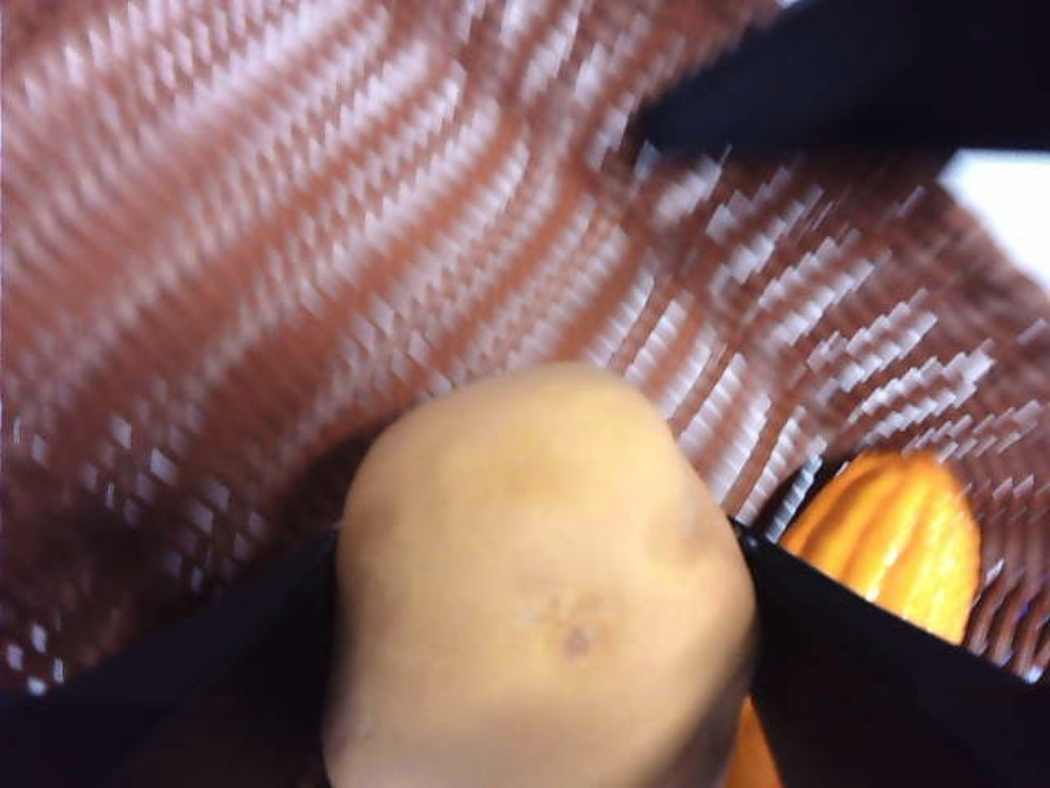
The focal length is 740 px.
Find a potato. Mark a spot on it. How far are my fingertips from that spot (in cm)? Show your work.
Where the fingertips would meet: at (537, 545), depth: about 13.3 cm
Potato: at (545, 623), depth: about 8.4 cm
Ahead = object depth - fingertip depth = 8.4 - 13.3 = -4.9 cm
Right of the fingertips: about 0.1 cm
Down from the fingertips: about -0.1 cm
Distance = sqrt(ahead^2 + right^2 + down^2) = sqrt((-4.9)^2 + 0.1^2 + (-0.1)^2) = 4.9 cm
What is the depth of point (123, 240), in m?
0.163
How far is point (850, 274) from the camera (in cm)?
17.4
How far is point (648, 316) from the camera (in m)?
0.200
